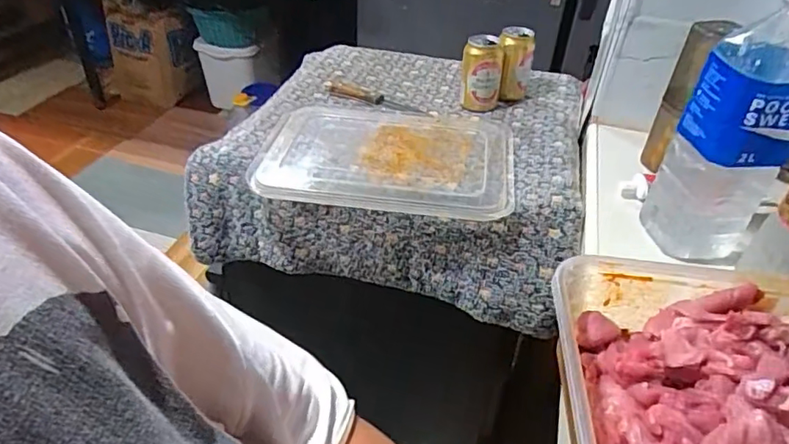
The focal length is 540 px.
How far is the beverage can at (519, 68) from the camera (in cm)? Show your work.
Endpoints: (517, 26), (516, 101)
Actual size ≈ 13.1 cm
Apparent size = sqrt((517 - 516)^2 + (101 - 26)^2) = 75 px
Depth = focal length * actual size / apparent size = 540 * 13.1 / 75 = 94.3 cm
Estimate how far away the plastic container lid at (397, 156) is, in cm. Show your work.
Endpoints: (250, 164), (514, 187)
Actual size ≈ 39.2 cm
Apparent size = sqrt((514 - 250)^2 + (187 - 164)^2) = 265 px
Depth = focal length * actual size / apparent size = 540 * 39.2 / 265 = 79.9 cm
